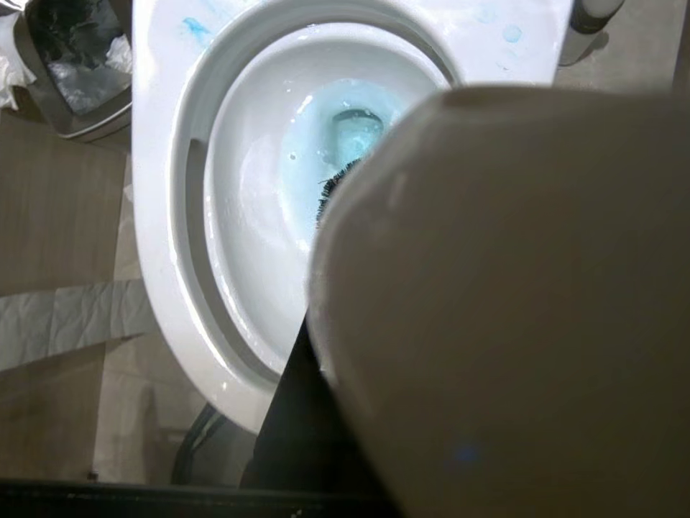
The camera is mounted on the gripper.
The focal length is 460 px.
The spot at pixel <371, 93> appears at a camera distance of 56 centimeters.
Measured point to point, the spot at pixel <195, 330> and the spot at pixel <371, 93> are 34 centimeters apart.
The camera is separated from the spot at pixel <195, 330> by 46 centimeters.
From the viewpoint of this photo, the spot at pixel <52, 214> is 78 centimeters away.
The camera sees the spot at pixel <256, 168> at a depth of 56 centimeters.
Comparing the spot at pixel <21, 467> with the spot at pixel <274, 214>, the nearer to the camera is the spot at pixel <274, 214>.
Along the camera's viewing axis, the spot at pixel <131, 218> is 93 centimeters out.
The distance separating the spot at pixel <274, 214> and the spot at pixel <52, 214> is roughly 45 centimeters.
